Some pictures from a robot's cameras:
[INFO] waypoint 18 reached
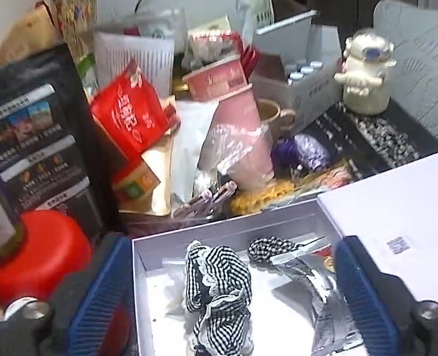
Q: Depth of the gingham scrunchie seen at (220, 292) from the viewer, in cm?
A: 30.3cm.
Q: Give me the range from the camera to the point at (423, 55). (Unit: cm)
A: 65.7cm.
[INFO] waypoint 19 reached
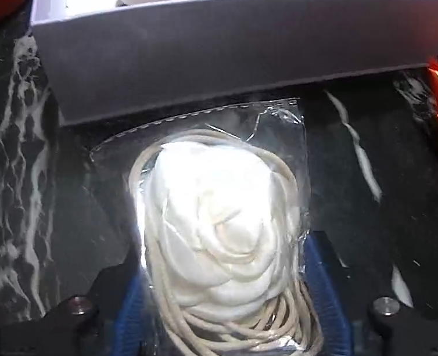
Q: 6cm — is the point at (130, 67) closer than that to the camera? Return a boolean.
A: False
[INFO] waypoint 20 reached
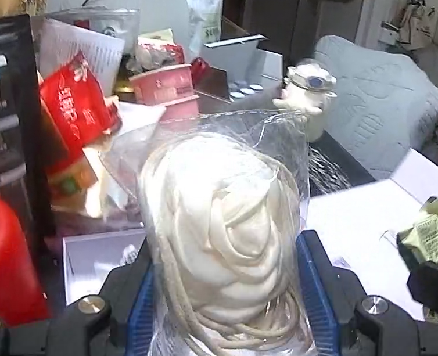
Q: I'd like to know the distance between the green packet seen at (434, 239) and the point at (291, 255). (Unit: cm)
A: 7.5cm.
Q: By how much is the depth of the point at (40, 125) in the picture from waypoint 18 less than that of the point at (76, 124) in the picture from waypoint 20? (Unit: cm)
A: 12.5cm.
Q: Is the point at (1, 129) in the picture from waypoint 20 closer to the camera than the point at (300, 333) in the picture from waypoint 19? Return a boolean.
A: False
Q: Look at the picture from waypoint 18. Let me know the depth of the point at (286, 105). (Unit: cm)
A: 58.5cm.
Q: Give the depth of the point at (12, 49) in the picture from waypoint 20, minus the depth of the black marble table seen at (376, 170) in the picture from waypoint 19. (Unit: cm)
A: 10.4cm.
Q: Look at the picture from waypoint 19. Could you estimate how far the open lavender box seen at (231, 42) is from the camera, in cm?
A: 13.9cm.
